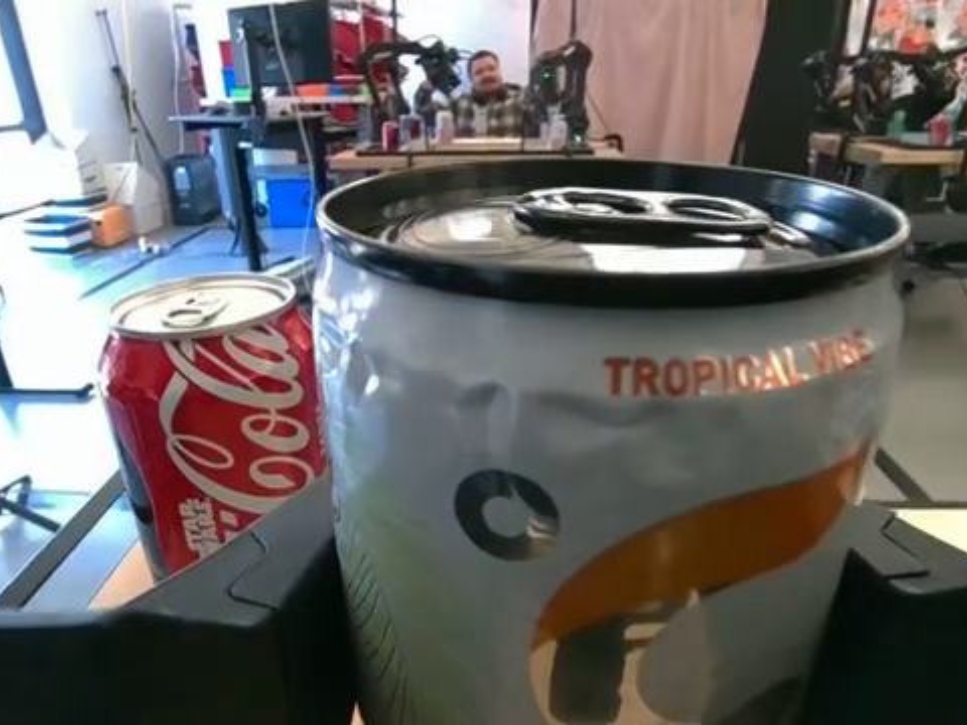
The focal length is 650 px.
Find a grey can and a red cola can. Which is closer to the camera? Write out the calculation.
Grey can: at (607, 436), depth ≈ 5.4 cm
Red cola can: at (214, 436), depth ≈ 17.9 cm
Compare the depths: 5.4 < 17.9
Closer: grey can
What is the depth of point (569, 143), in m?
3.13
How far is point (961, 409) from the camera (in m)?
2.46
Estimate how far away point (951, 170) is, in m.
3.07
